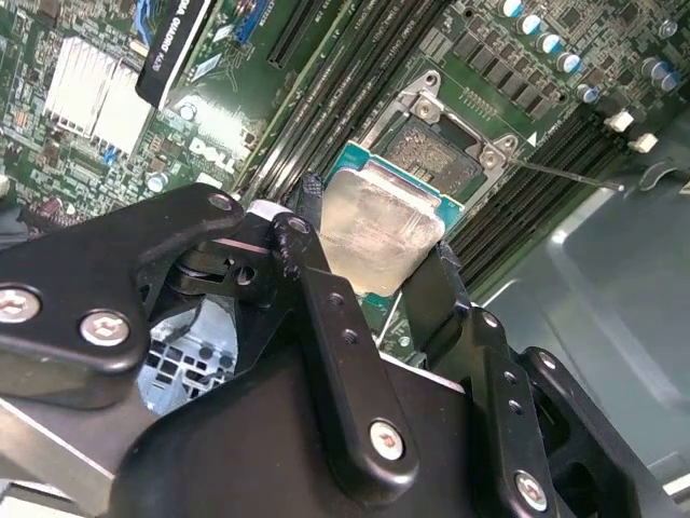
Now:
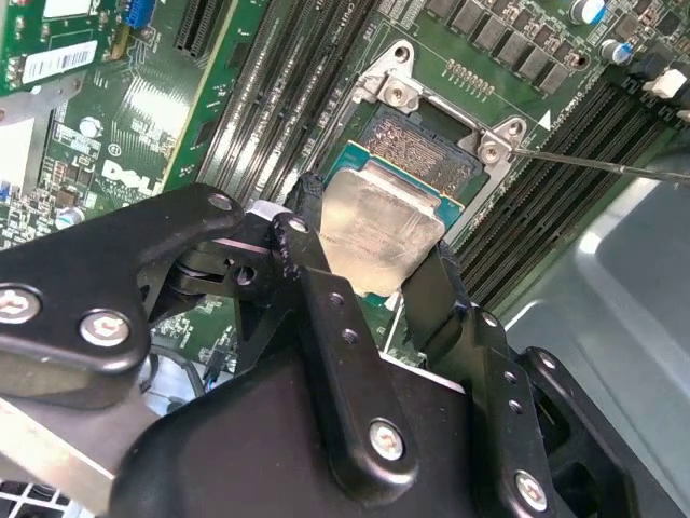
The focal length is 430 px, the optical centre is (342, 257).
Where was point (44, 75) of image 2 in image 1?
[197, 77]
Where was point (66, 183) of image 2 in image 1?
[159, 153]
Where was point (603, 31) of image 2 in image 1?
[579, 78]
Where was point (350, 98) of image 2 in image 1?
[389, 109]
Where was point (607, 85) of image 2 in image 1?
[579, 117]
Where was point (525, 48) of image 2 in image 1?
[521, 84]
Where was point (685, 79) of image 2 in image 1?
[632, 119]
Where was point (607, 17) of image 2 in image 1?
[582, 68]
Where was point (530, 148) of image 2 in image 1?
[520, 159]
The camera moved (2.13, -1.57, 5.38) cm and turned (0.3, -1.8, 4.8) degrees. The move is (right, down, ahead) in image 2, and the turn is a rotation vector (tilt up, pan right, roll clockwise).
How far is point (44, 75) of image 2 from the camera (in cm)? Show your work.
In image 1: (197, 77)
Lens distortion: small
Without the rotation = (197, 77) rotated by (-0.3, 1.8, -4.8) degrees = (198, 94)
Disparity in x = 198 - 44 = 154 px
Pixels from centre = 198 - 342 = -144 px
Depth = (focal length * move right - pixels from centre * move ahead) / disparity = (430 * 2.13 - (-144) * 5.38) / 154 = (915.9 - (-774.72)) / 154 = 1690.62 / 154 = 11.0 cm
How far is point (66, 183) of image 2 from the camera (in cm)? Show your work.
In image 1: (159, 153)
Lens distortion: small
Without the rotation = (159, 153) rotated by (-0.3, 1.8, -4.8) degrees = (167, 172)
Disparity in x = 167 - 66 = 101 px
Pixels from centre = 167 - 342 = -175 px
Depth = (focal length * move right - pixels from centre * move ahead) / disparity = (430 * 2.13 - (-175) * 5.38) / 101 = (915.9 - (-941.5)) / 101 = 1857.4 / 101 = 18.4 cm
